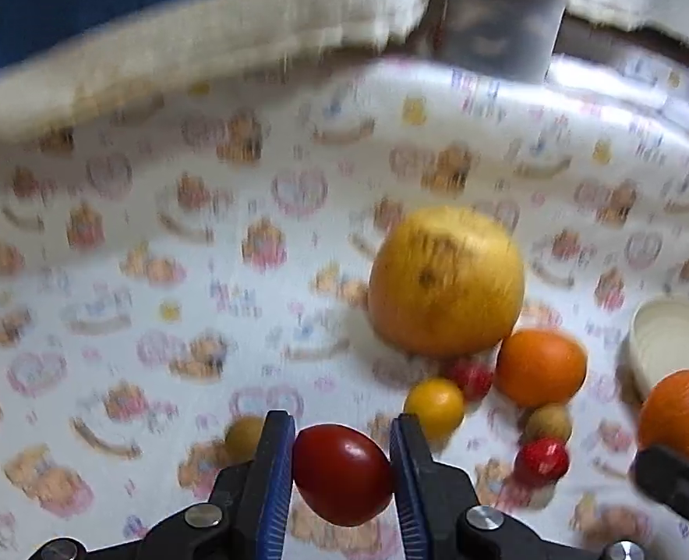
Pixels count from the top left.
**Question:** Figure out whether point (614,340) or point (481,516) is nearer the camera.
a. point (481,516) b. point (614,340)
**Answer:** a

**Question:** Figure out whether point (552,256) or point (266,327) is nearer the camera.
a. point (266,327) b. point (552,256)
**Answer:** a

**Question:** In this photo, does point (678,254) lie less than 60cm from the point the shot was taken from?
a. No b. Yes
**Answer:** b

**Question:** What's the z-distance of point (340,196) from the camera?
a. 83cm b. 51cm c. 136cm d. 31cm
**Answer:** d

**Question:** Point (245,158) is how far from the camera?
a. 29cm b. 51cm c. 90cm d. 156cm
**Answer:** a

**Question:** What's the straight distance from point (678,254) over to point (614,340)?
a. 31cm b. 10cm c. 18cm
**Answer:** b

